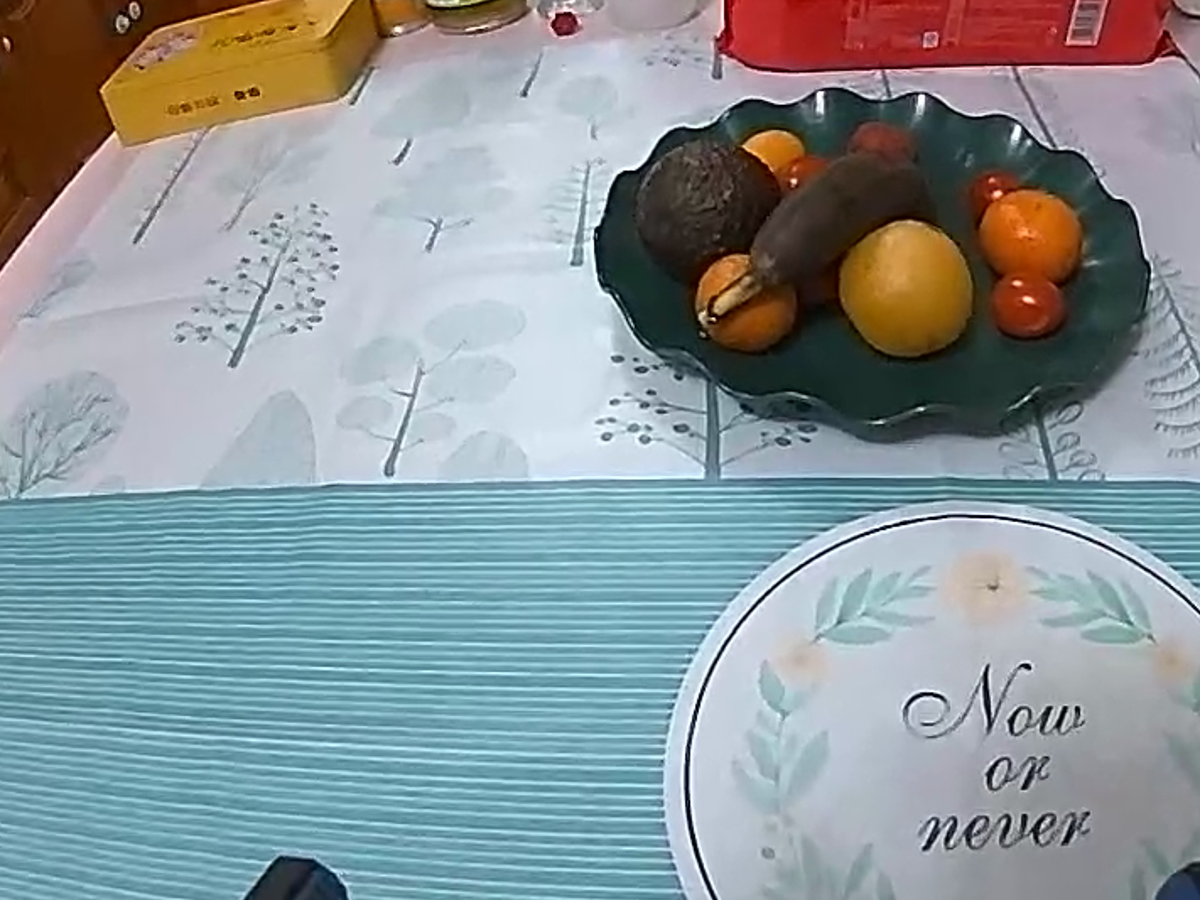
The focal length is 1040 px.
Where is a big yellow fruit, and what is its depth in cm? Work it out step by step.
Location: (908, 277)
Opposite edges: (872, 231), (942, 348)
Size in pixels = sqrt((942 - 872)^2 + (348 - 231)^2) = 136 px
Real size ≈ 5.3 cm
Depth = focal length * real size / size in pixels = 1040 * 5.3 / 136 = 40.5 cm
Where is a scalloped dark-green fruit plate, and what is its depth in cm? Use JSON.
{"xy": [983, 384], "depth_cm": 39.3}
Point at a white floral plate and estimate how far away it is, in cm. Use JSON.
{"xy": [956, 735], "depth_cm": 31.6}
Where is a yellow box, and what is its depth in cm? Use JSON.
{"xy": [270, 56], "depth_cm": 55.2}
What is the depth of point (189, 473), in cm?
39.6
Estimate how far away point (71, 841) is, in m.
0.300
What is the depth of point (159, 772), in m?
0.316
